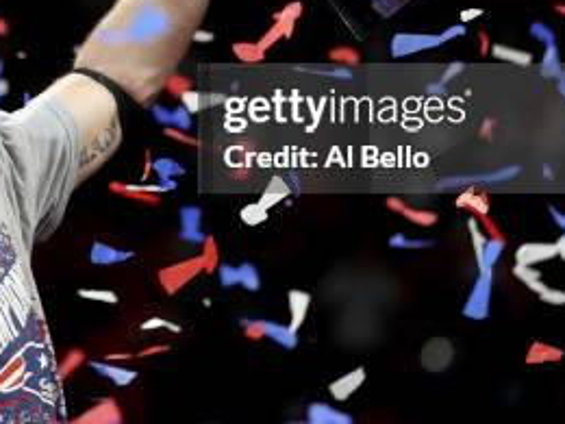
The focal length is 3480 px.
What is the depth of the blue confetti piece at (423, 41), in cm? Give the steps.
Edge pixels: (390, 45), (465, 33)
True span: about 16.3 cm
Span in pixels = sqrt((465 - 390)^2 + (45 - 33)^2) = 76 px
Depth = focal length * true span / span in pixels = 3480 * 16.3 / 76 = 746.4 cm
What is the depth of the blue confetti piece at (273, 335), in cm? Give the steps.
Edge pixels: (241, 324), (297, 341)
True span: about 12.6 cm
Span in pixels = sqrt((297 - 241)^2 + (341 - 324)^2) = 59 px
Depth = focal length * true span / span in pixels = 3480 * 12.6 / 59 = 743.2 cm
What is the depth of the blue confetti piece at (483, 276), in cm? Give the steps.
Edge pixels: (494, 240), (473, 320)
True span: about 17.7 cm
Span in pixels = sqrt((494 - 473)^2 + (320 - 240)^2) = 83 px
Depth = focal length * true span / span in pixels = 3480 * 17.7 / 83 = 742.1 cm
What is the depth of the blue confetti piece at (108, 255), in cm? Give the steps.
Edge pixels: (93, 243), (132, 256)
True span: about 9.2 cm
Span in pixels = sqrt((132 - 93)^2 + (256 - 243)^2) = 41 px
Depth = focal length * true span / span in pixels = 3480 * 9.2 / 41 = 780.9 cm
